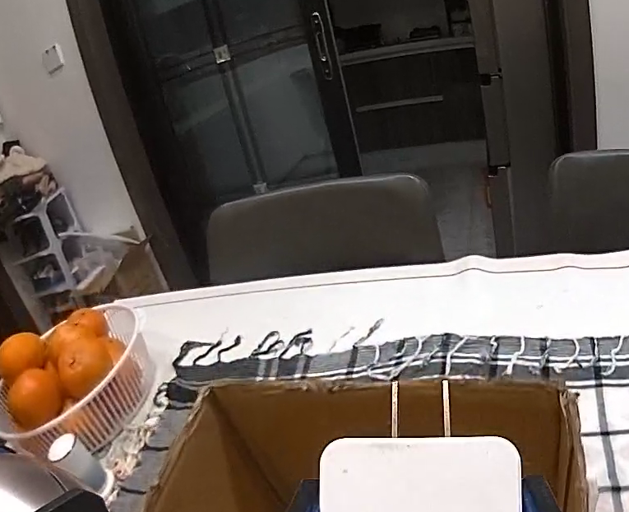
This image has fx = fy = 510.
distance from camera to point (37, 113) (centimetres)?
Point (37, 113) is at a depth of 173 cm.

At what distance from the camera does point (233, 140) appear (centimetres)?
From the viewpoint of this photo, point (233, 140) is 174 cm away.

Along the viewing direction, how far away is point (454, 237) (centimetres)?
From the lens, point (454, 237) is about 220 cm away.

